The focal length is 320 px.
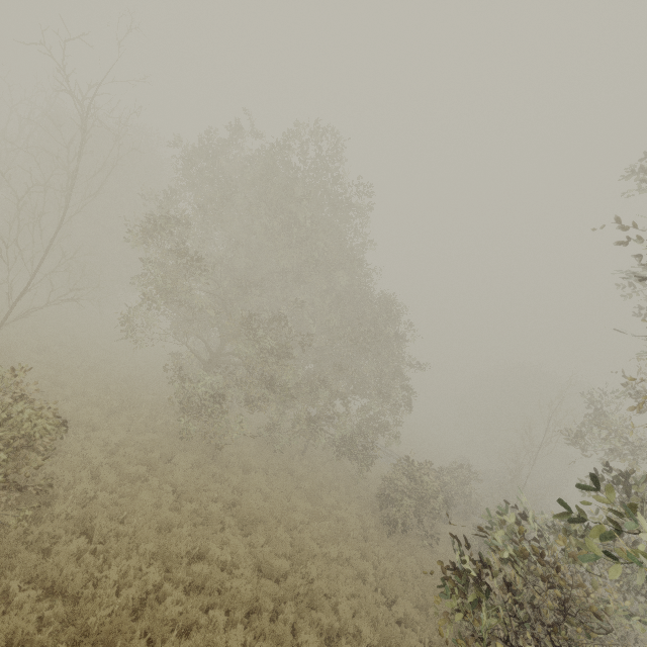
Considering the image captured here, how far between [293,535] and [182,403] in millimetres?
6824

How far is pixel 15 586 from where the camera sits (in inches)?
245

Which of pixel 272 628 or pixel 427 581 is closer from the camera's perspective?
pixel 272 628

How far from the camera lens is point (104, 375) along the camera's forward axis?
17.9 m

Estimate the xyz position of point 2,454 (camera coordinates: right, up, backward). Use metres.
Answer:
(-6.58, -2.68, -6.63)

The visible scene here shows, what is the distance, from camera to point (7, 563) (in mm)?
6809

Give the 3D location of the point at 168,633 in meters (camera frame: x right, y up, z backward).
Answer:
(-3.25, -6.49, -6.78)

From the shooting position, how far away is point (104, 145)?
2556 centimetres

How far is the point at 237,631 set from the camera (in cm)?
732

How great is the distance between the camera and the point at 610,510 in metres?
3.66

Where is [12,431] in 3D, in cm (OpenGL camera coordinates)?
(-663, -230, -690)

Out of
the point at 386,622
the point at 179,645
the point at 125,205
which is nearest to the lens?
the point at 179,645

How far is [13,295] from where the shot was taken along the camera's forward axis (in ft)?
78.6

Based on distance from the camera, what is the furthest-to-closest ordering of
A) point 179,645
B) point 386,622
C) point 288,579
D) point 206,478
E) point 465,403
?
point 465,403
point 206,478
point 386,622
point 288,579
point 179,645

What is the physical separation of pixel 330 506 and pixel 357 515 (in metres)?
1.53

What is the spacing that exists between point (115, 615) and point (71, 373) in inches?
517

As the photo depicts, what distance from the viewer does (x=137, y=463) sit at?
11.6 m

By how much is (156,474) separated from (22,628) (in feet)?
18.2

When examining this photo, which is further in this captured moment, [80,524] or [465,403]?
[465,403]

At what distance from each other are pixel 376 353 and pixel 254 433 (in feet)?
29.1

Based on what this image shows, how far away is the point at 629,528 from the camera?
3.15 m

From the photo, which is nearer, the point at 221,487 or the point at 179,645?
the point at 179,645
